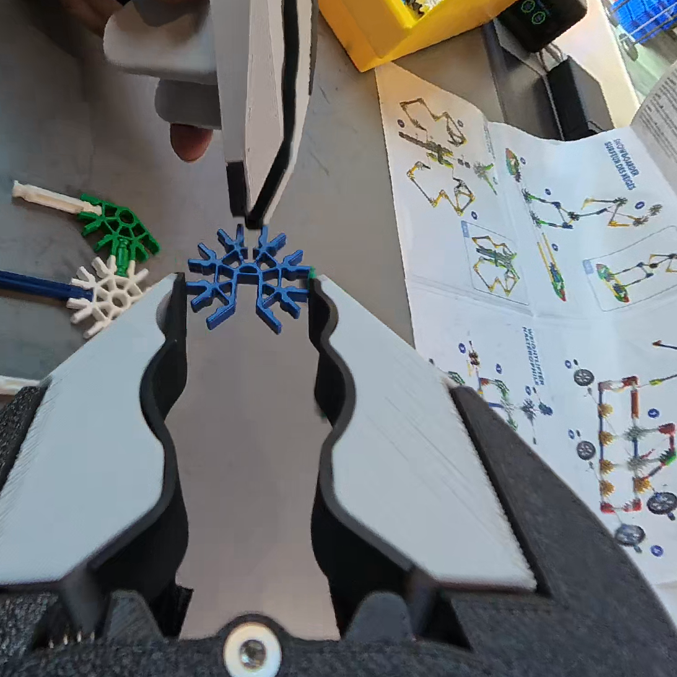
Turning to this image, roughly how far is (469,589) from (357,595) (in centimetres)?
1.8

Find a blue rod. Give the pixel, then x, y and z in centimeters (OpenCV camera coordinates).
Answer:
[4,277], at (-11.7, -2.2, 15.5)

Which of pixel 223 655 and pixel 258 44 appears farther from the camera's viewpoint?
pixel 258 44

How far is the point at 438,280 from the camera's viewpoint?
34.5 cm

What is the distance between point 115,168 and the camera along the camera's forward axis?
0.669ft

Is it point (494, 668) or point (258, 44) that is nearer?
point (494, 668)

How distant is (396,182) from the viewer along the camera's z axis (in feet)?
1.140

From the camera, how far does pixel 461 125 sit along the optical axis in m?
0.429

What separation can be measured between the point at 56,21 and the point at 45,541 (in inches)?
9.52

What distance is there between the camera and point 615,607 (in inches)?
2.65

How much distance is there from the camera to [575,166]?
1.658 ft

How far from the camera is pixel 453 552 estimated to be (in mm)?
70

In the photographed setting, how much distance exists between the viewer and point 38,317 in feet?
0.540

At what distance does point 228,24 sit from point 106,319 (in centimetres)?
10.7

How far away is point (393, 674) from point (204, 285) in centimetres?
11.3

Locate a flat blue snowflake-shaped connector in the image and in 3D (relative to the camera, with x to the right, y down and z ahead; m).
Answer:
(246, 279), at (-0.029, -0.018, 0.147)

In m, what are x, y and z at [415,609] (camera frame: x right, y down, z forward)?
(0.009, 0.035, 0.067)

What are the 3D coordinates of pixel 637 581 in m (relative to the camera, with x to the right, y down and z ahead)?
(0.036, 0.030, 0.071)
